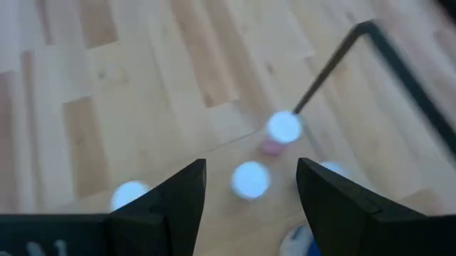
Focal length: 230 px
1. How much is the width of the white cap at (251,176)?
2.7 cm
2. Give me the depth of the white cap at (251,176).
17.0 cm
